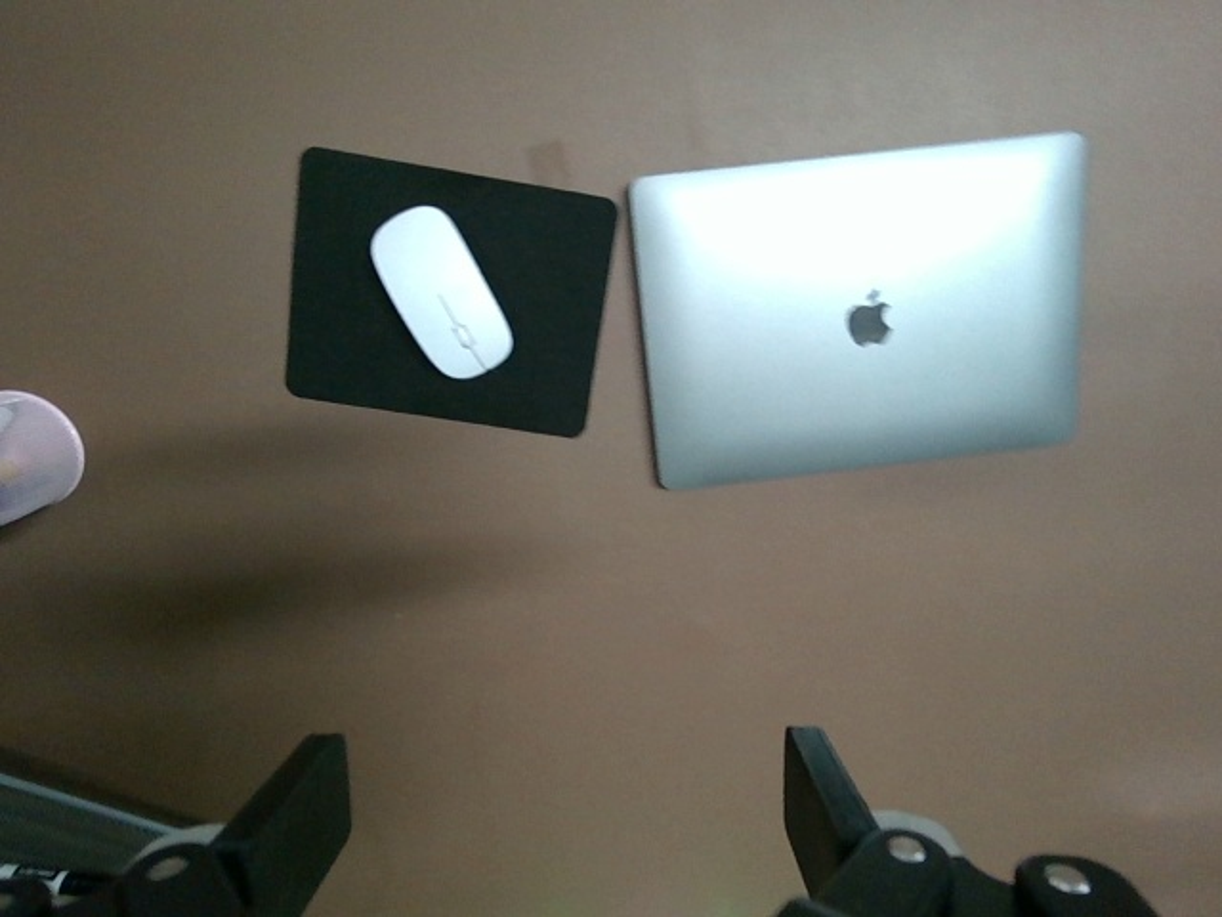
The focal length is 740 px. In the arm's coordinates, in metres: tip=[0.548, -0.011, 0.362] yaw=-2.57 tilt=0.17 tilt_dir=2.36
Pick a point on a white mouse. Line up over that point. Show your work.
White mouse: at (426, 268)
Where the gripper would land: (581, 422)
Offset right in the image ~ -0.096 m
Offset up in the image ~ 0.106 m
Image right, in the arm's axes = (cos(yaw), sin(yaw)) = (cos(-2.57), sin(-2.57)) = (-0.841, -0.541)
Image up, in the arm's axes = (-sin(yaw), cos(yaw)) = (0.541, -0.841)
Move = offset right * image right + offset up * image up = -0.096 * (-0.841, -0.541) + 0.106 * (0.541, -0.841) = (0.138, -0.037) m
Target = tip + move = (0.548, -0.011) + (0.138, -0.037) = (0.686, -0.048) m
Distance to move = sqrt(0.138**2 + (-0.037)**2) = 0.143 m
Lined up already (within 0.02 m)? 0.143 >= 0.02, so no
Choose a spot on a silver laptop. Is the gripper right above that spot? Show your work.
Silver laptop: at (850, 310)
Where the gripper would land: (581, 422)
Offset right in the image ~ 0.184 m
Offset up in the image ~ 0.075 m
Image right, in the arm's axes = (cos(yaw), sin(yaw)) = (cos(-2.57), sin(-2.57)) = (-0.841, -0.541)
Image up, in the arm's axes = (-sin(yaw), cos(yaw)) = (0.541, -0.841)
Move = offset right * image right + offset up * image up = 0.184 * (-0.841, -0.541) + 0.075 * (0.541, -0.841) = (-0.114, -0.163) m
Target = tip + move = (0.548, -0.011) + (-0.114, -0.163) = (0.434, -0.174) m
Distance to move = sqrt((-0.114)**2 + (-0.163)**2) = 0.199 m
Lined up (within 0.02 m)? 0.199 >= 0.02, so no
